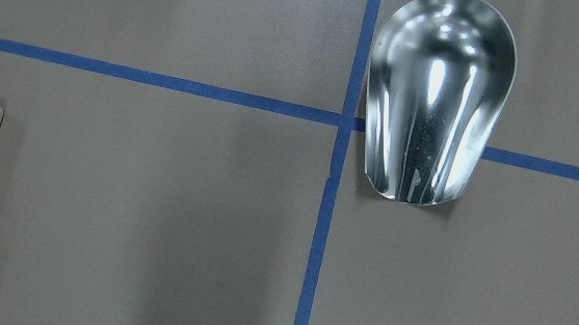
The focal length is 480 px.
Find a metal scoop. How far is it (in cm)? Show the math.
Location: (442, 56)
Opposite edges: (375, 39), (514, 54)
Span in pixels = √((514 - 375)² + (54 - 39)²) = 140 px
True span ≈ 9.0 cm
Depth = focal length · true span / span in pixels = 480 · 9.0 / 140 = 30.9 cm
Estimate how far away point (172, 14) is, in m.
0.374
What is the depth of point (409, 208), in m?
0.347
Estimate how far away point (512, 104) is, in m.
0.352
